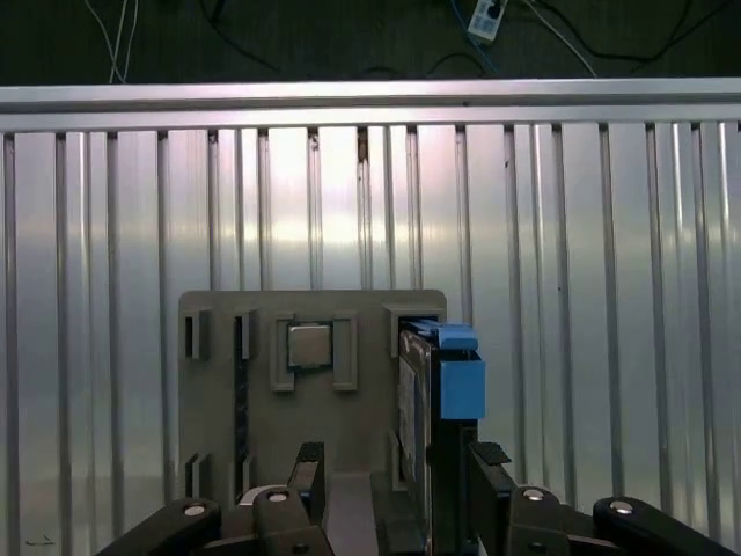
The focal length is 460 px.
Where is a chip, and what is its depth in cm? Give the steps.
Pixel: (310, 345)
Opposite edges: (309, 322), (309, 368)
Size in pixels = 368 - 322 = 46 px
Actual size ≈ 3.5 cm
Distance = focal length · actual size / size in pixels = 460 · 3.5 / 46 = 35.0 cm
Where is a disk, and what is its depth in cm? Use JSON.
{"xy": [420, 394], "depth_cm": 23.0}
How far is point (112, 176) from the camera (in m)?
0.366
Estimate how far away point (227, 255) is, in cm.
36.5
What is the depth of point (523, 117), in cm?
37.6
